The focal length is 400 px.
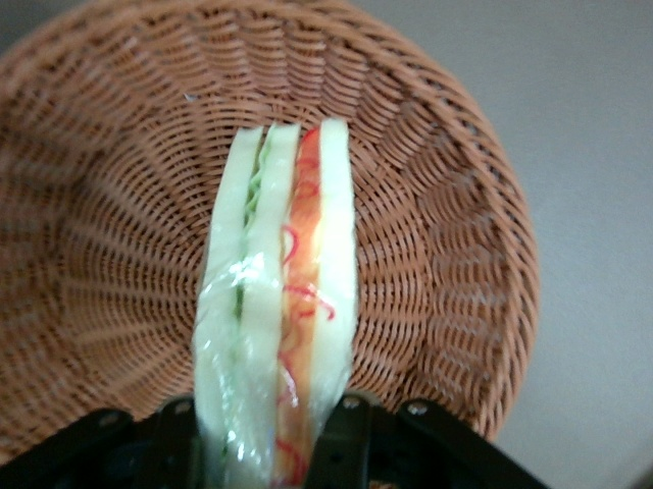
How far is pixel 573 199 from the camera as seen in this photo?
0.777 feet

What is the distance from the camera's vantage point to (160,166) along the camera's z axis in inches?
8.45

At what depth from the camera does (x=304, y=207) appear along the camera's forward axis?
12.8 cm

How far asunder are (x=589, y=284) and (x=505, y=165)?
12.3 centimetres

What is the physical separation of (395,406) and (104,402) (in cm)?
17.6

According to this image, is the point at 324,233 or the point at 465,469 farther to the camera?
the point at 324,233

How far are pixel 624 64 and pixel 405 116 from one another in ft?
0.478

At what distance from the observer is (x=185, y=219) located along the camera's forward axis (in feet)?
0.734

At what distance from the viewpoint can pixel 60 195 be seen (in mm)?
215

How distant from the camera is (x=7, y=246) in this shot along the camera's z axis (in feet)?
0.672

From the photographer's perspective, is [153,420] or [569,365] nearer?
[153,420]

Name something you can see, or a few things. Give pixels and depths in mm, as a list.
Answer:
- sandwich [279,307]: 116 mm

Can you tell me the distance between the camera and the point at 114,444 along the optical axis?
10.4 cm

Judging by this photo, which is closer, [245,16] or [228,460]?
[228,460]

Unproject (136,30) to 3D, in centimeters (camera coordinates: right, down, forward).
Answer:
(-8.3, -9.5, 17.0)

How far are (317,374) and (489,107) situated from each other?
0.625 feet

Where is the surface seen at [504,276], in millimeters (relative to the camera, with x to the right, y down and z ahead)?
(83, 13, 187)

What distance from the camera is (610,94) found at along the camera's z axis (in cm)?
22.8
